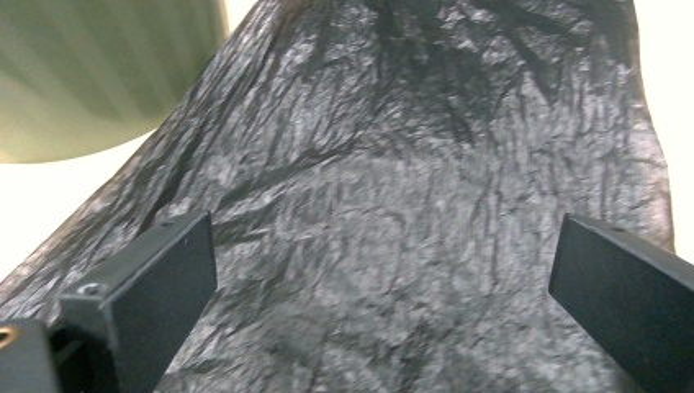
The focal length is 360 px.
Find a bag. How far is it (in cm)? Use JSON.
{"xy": [410, 203], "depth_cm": 15.8}
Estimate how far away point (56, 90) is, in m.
0.144
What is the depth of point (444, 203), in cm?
15.9
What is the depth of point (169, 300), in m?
0.070
